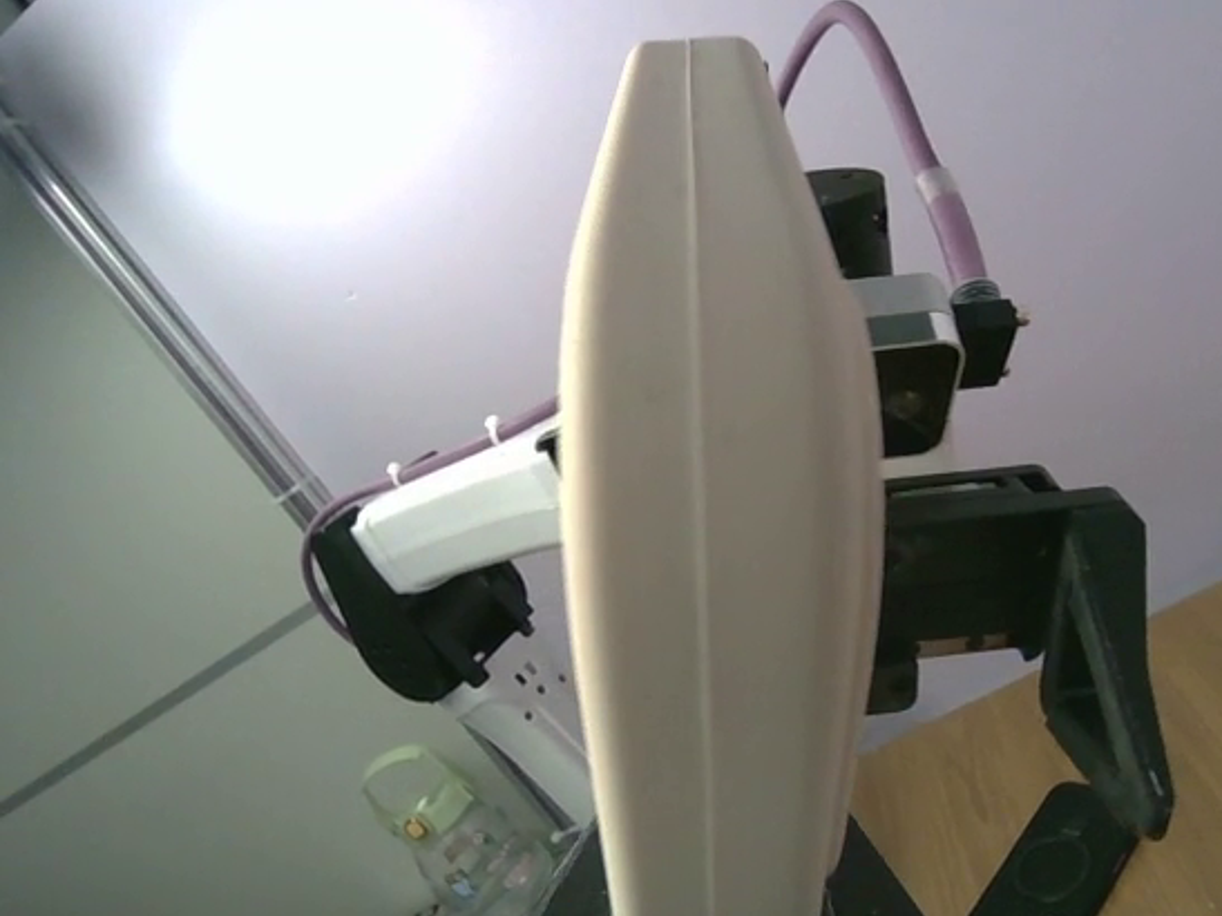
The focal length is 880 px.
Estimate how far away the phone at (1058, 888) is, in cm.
59.8
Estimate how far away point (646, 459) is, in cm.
4.9
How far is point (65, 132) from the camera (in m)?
0.736
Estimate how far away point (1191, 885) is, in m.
0.526
